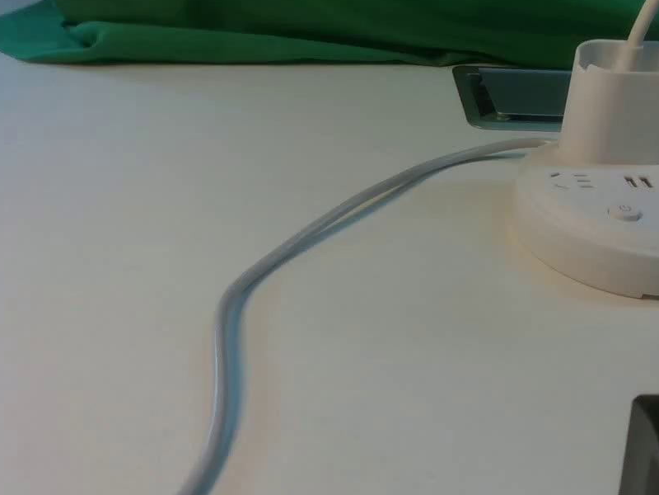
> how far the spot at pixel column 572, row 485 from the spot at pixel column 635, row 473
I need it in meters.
0.175 meters.
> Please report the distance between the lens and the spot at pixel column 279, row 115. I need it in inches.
20.4 inches.
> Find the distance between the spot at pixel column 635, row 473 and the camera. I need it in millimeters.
109 millimeters.
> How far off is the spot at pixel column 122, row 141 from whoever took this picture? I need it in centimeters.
48.1 centimeters.
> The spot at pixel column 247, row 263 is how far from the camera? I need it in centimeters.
38.0 centimeters.
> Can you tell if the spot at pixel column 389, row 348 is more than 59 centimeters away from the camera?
No.
